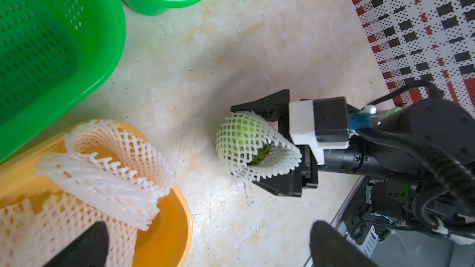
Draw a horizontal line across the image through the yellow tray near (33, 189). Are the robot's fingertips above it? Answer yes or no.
No.
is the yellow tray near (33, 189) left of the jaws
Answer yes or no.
Yes
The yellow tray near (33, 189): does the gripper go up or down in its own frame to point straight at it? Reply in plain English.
For pointing at the yellow tray near (33, 189), the required vertical shift in the gripper's own frame is down.
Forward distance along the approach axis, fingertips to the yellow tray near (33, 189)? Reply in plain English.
Measured along the approach axis, the fingertips are short of the yellow tray near (33, 189) by 0.093 m.
